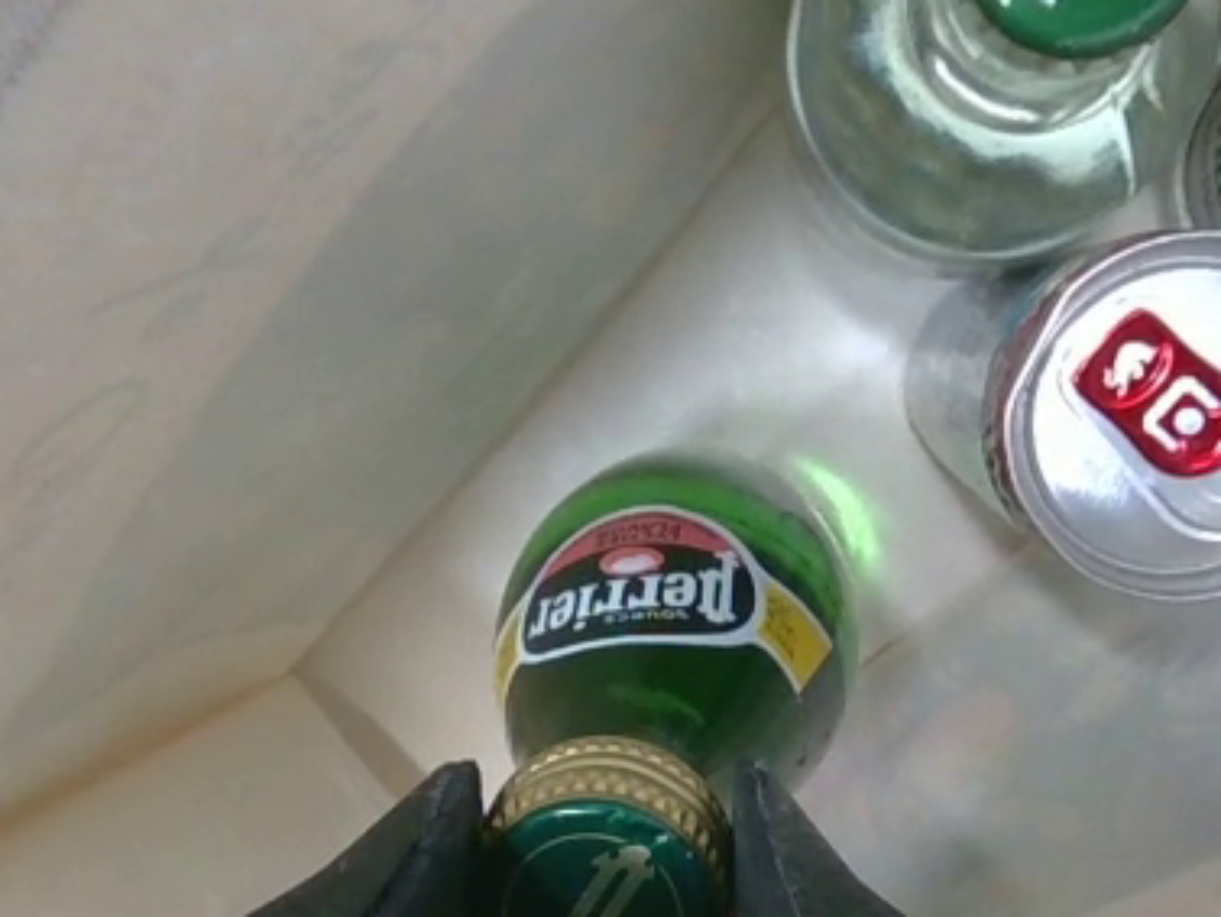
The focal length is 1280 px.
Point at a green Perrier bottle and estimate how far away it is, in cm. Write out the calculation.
Location: (678, 639)
Endpoints: (511, 727), (825, 747)
Apparent size = sqrt((825 - 511)^2 + (747 - 727)^2) = 315 px
Actual size ≈ 4.9 cm
Depth = focal length * actual size / apparent size = 1280 * 4.9 / 315 = 19.9 cm
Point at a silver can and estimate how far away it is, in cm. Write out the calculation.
Location: (1161, 400)
Endpoints: (1106, 250), (1203, 596)
Apparent size = sqrt((1203 - 1106)^2 + (596 - 250)^2) = 359 px
Actual size ≈ 5.1 cm
Depth = focal length * actual size / apparent size = 1280 * 5.1 / 359 = 18.2 cm
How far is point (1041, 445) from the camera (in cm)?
18.3
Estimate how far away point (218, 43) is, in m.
0.112
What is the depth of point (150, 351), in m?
0.147
